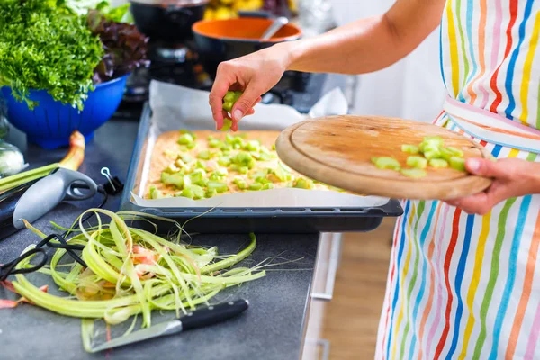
Regardless of distance from the camera, is the baking tray or the wooden cutting board @ (368, 140) bigger?

the baking tray

How far does the metal baking sheet extend at its longest? Report lengths in m.

0.41 m

How far does the baking tray lie from the point of view of this shot? Report lengths in m.

1.34 m

From the camera, how far is the metal baking sheet? Report lengths in m.

1.41 m

